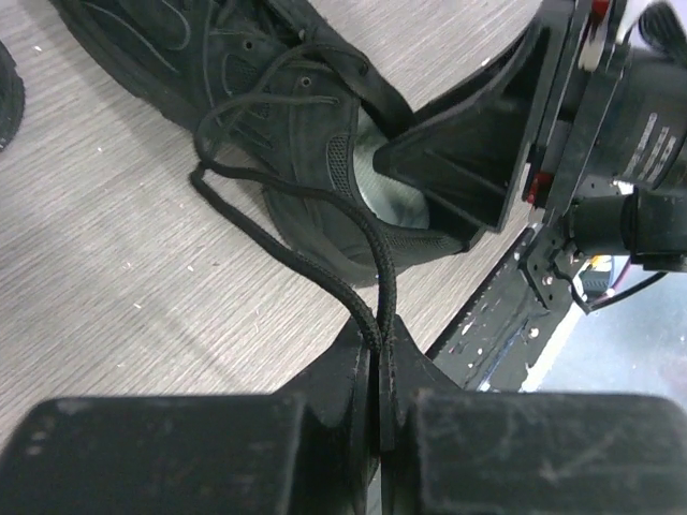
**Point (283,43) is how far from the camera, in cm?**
Roughly 22 cm.

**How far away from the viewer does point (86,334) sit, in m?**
Roughly 0.25 m.

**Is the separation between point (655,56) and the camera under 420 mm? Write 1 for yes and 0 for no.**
1

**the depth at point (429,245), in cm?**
Roughly 25 cm.

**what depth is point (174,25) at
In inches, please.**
Roughly 8 in.

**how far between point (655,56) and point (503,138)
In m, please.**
Roughly 0.07 m.

